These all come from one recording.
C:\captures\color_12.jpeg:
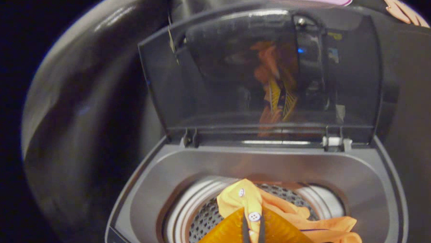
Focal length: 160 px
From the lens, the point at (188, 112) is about 27 centimetres away.
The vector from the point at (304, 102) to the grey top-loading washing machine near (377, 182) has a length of 15 centimetres.
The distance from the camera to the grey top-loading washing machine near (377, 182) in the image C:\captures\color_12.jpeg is 9 centimetres.
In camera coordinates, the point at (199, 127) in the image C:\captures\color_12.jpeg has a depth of 28 centimetres.
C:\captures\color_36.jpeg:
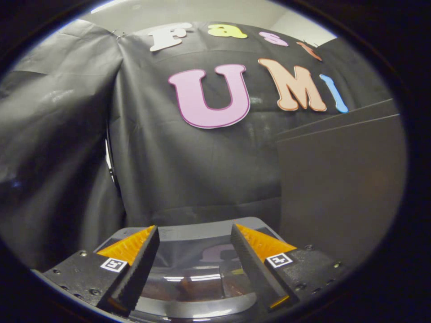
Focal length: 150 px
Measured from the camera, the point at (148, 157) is 48 centimetres away.
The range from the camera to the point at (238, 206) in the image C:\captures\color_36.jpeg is 52 centimetres.
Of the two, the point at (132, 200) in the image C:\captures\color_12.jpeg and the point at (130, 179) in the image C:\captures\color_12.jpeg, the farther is the point at (130, 179) in the image C:\captures\color_12.jpeg.
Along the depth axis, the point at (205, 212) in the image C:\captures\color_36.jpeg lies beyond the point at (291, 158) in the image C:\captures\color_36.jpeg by 26 centimetres.
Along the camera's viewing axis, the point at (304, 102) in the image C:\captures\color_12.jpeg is 18 centimetres out.
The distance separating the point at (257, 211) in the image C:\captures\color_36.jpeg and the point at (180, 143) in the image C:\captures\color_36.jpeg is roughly 41 centimetres.
